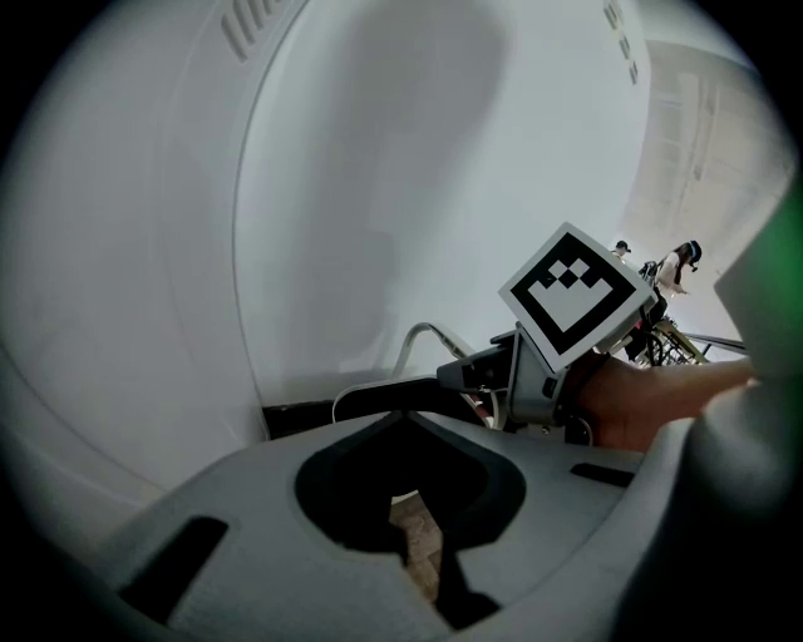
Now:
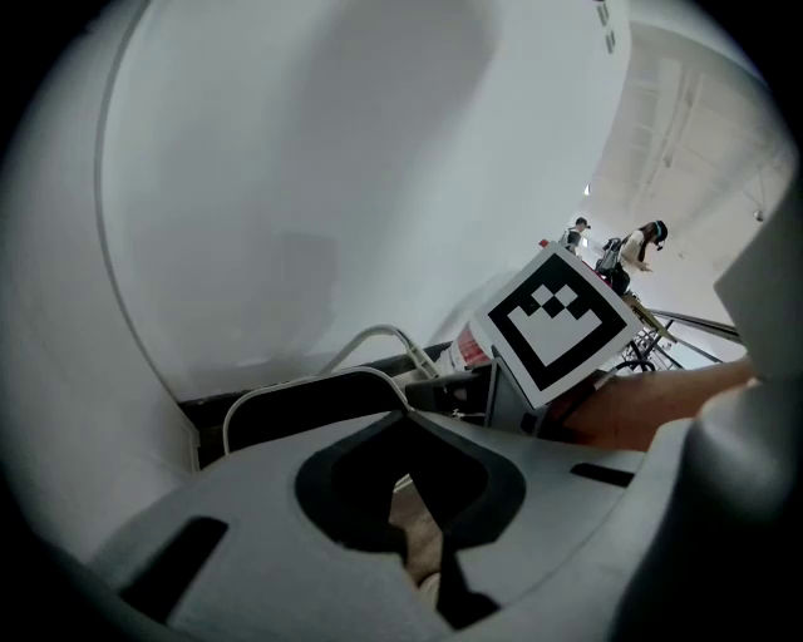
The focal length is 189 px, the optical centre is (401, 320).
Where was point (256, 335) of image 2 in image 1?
[356, 354]
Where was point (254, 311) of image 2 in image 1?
[361, 335]
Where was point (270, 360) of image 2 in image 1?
[358, 375]
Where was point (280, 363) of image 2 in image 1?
[364, 378]
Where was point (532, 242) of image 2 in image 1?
hidden
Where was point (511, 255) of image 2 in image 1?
hidden
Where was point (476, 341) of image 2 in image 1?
hidden
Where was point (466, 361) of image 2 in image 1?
hidden
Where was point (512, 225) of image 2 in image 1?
hidden
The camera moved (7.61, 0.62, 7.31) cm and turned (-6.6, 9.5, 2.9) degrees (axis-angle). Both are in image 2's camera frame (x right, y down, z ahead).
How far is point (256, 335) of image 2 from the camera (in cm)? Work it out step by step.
Match in image 1: (356, 354)
Lens distortion: too large to triangulate
Depth ≈ 22.7 cm
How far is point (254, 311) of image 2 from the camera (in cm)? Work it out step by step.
Match in image 1: (361, 335)
Lens distortion: too large to triangulate
Depth ≈ 20.5 cm
